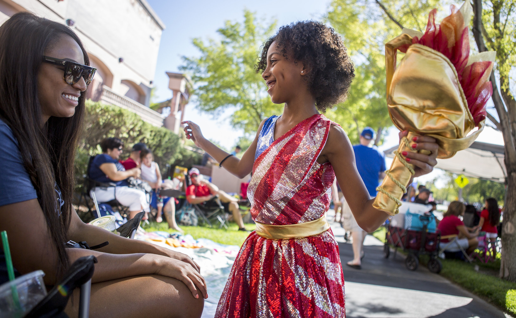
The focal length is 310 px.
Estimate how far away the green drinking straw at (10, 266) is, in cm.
83.3
